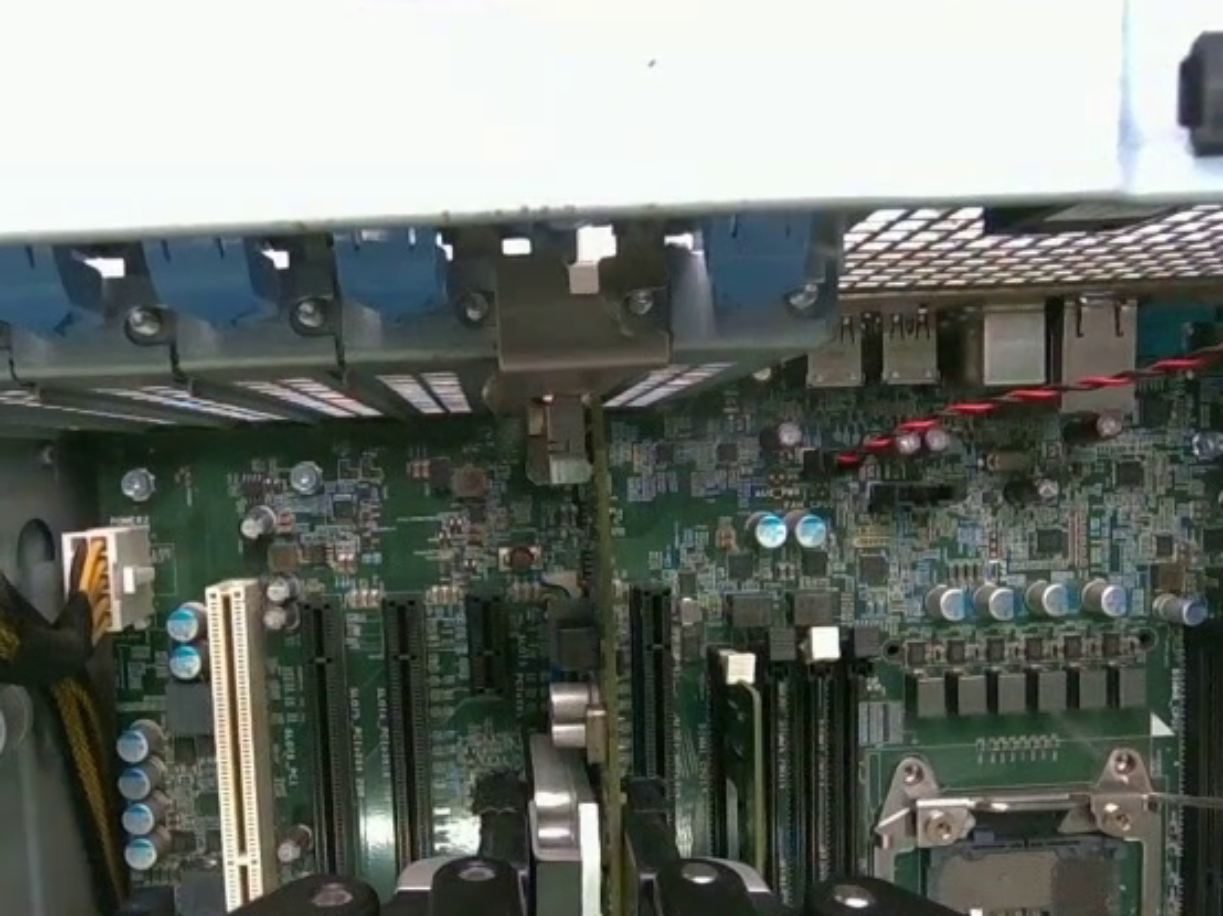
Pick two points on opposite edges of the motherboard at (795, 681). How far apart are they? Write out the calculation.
True size ~ 27.2 cm
Endpoints: (117, 674), (1181, 686)
Size in pixels = sqrt((1181 - 117)**2 + (686 - 674)**2) = 1064 px
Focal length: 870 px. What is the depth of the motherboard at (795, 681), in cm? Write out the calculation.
Depth = focal length * true size / size in pixels = 870 * 27.2 / 1064 = 22.2 cm
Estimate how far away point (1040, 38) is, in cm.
6.6
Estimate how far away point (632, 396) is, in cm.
17.2
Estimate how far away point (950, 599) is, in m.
0.21
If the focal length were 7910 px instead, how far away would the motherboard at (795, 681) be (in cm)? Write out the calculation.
Depth = focal length * true size / size in pixels = 7910 * 27.2 / 1064 = 202.2 cm
